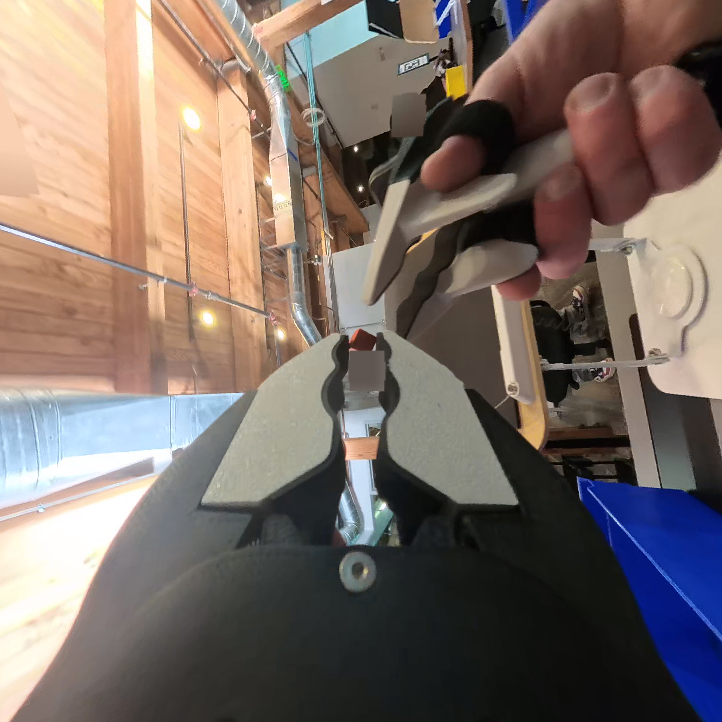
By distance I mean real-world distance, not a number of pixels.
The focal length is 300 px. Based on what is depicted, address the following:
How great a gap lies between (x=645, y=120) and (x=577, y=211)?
34mm

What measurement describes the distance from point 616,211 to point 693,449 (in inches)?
14.08

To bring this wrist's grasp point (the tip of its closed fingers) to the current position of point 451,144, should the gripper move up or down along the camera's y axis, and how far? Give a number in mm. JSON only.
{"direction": "up", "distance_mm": 85}

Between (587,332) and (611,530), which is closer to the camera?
(611,530)

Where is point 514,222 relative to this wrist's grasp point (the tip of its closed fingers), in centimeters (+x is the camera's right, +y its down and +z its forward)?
(7.8, -6.0, 1.2)

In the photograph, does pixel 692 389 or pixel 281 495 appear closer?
pixel 281 495

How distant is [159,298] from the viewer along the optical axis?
2.305m

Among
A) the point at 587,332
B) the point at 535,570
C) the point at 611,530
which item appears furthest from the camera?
the point at 587,332

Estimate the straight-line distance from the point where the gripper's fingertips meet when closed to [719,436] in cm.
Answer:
38.8

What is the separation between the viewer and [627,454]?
2095 millimetres

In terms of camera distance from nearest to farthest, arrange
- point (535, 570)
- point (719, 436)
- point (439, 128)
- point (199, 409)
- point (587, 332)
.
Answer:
1. point (535, 570)
2. point (439, 128)
3. point (719, 436)
4. point (199, 409)
5. point (587, 332)

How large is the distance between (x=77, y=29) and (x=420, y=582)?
4155mm

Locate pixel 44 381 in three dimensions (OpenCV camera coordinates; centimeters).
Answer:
(-200.7, 13.2, 192.1)

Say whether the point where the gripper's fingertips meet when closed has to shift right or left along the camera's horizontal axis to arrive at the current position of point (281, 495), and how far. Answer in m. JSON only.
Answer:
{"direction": "left", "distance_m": 0.017}

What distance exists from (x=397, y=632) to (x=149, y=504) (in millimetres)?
54

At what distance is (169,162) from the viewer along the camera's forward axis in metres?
3.014

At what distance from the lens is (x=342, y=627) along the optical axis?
4.3 cm

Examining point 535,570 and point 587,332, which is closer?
point 535,570

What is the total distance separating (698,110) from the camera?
0.109 m

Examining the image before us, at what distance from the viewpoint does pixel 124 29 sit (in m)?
2.497

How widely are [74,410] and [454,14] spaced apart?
10.420ft

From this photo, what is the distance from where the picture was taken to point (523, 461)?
0.071 meters

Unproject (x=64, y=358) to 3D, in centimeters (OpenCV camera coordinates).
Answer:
(-199.0, -1.9, 203.3)

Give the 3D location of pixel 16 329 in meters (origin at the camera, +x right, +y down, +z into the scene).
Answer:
(-2.075, -0.192, 1.826)

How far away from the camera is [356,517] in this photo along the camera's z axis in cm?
372.0

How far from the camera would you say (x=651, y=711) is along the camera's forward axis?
0.124 feet

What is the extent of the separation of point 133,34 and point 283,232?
184.9cm
